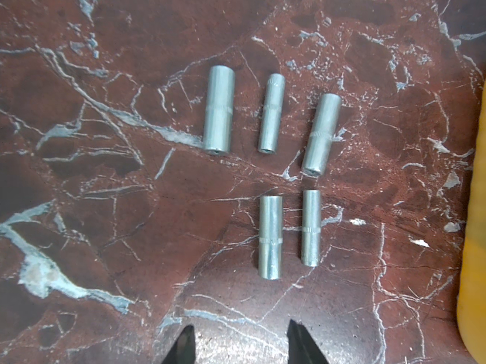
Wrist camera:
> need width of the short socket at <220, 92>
1.6 cm
